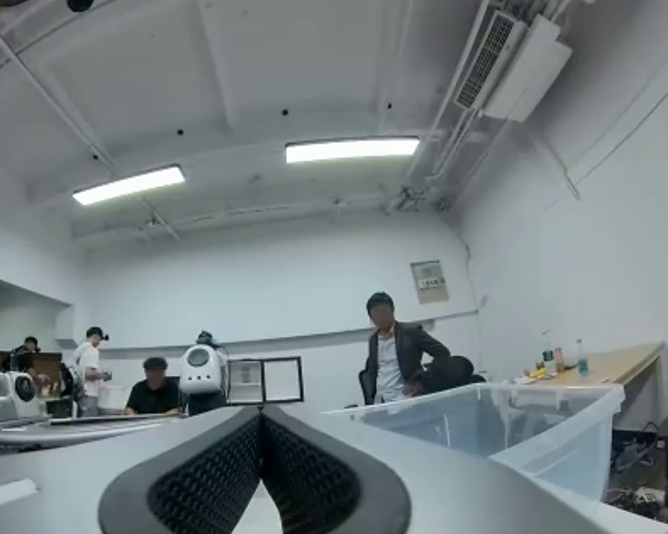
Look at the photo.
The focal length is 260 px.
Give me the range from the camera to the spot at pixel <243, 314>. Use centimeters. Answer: 296.2
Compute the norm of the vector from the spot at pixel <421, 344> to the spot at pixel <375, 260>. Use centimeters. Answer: 186.0
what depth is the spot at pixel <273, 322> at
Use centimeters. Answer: 299.2
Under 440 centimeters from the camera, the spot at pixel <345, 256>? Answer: yep
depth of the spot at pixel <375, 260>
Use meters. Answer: 3.417
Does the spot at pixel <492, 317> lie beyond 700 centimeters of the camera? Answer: nope
